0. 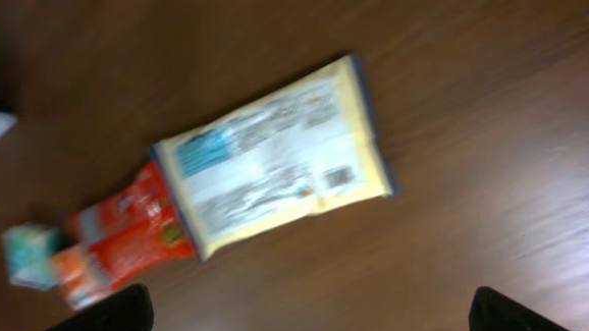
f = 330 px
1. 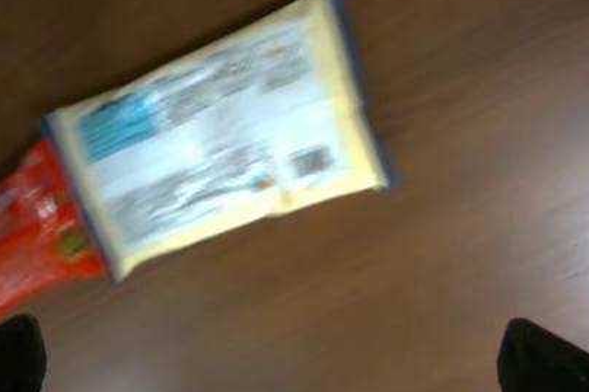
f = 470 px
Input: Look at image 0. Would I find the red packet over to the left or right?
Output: left
